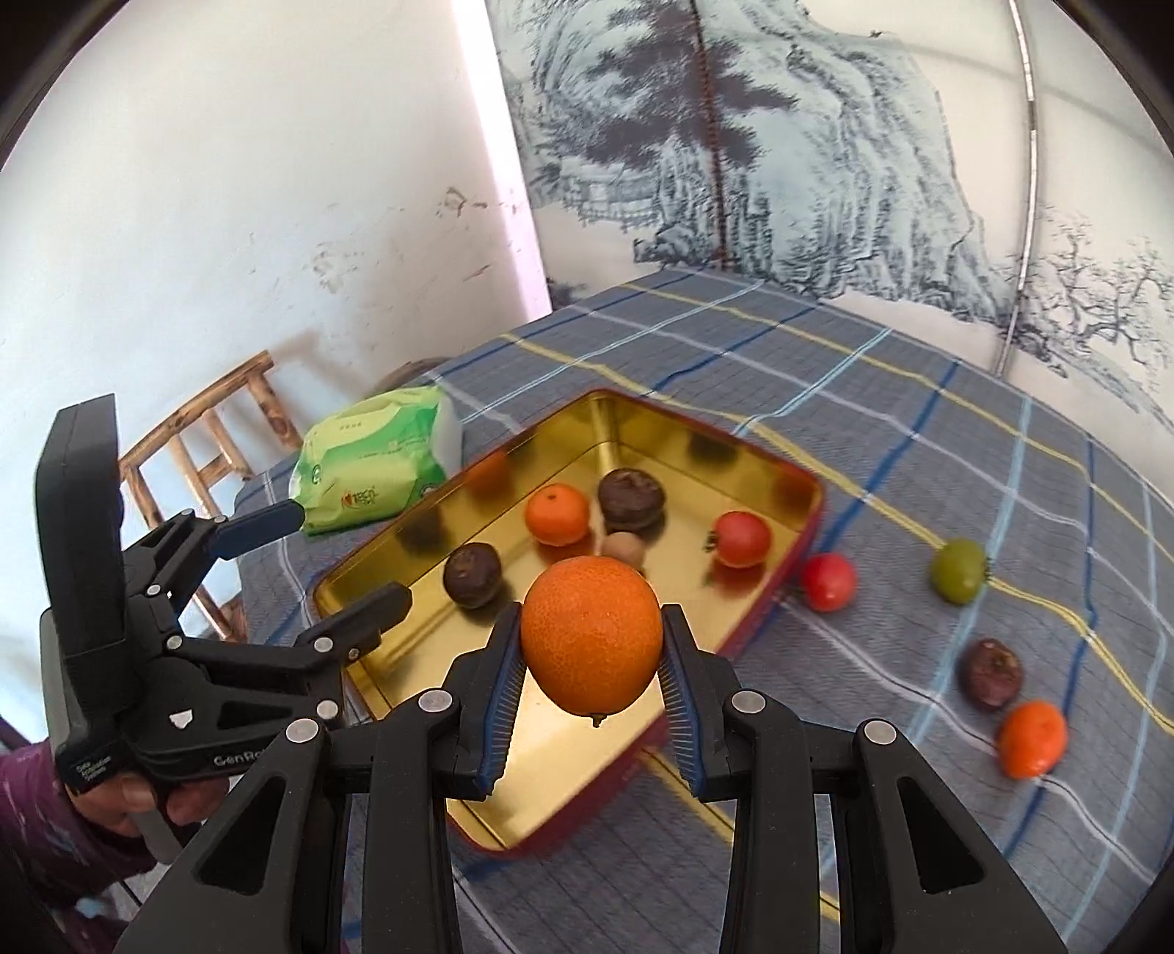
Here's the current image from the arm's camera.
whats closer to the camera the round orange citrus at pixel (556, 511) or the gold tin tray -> That's the gold tin tray.
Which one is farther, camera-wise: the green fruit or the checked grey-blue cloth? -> The checked grey-blue cloth.
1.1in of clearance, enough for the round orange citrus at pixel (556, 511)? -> nope
